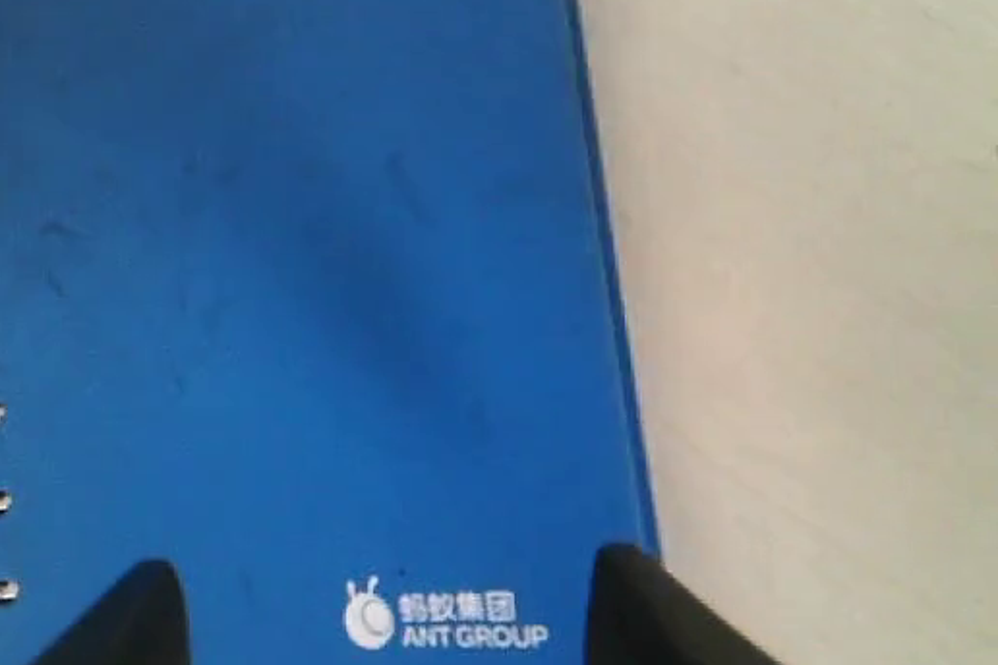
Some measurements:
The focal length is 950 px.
| left or right the binder at (264, 331) | Left. |
| Tool tip up/down in camera frame to the binder at (264, 331) | Up. |
